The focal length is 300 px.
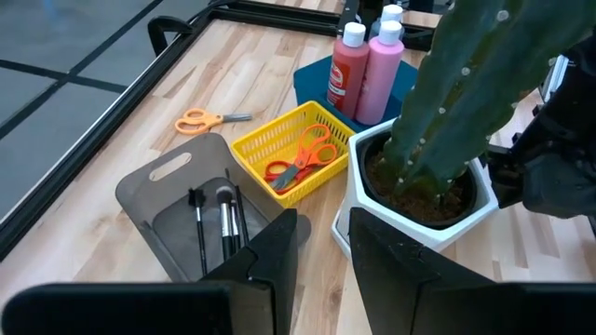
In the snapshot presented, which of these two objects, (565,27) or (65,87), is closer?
(565,27)

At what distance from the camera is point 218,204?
1.340ft

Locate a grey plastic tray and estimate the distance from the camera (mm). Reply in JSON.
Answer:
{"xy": [168, 172], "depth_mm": 393}

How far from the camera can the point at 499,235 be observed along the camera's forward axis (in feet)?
1.311

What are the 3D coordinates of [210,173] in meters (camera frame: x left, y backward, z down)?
(0.125, -0.424, 0.004)

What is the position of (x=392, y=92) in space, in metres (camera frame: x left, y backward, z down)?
(-0.161, -0.521, -0.135)

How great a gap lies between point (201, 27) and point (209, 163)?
42.9 centimetres

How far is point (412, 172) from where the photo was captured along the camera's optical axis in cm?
25.8

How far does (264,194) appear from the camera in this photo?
37.7cm

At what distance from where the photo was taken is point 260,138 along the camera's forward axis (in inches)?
17.01

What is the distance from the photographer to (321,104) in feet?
1.504

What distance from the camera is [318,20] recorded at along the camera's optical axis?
713mm

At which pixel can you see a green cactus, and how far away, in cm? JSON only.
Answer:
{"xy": [475, 84], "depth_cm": 17.5}

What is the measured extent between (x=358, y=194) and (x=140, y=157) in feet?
1.169

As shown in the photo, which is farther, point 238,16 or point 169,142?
point 238,16

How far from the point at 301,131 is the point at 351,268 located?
0.220 m

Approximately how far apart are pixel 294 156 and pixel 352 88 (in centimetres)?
13.3

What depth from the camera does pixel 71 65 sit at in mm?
2056

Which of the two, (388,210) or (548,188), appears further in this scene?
(548,188)
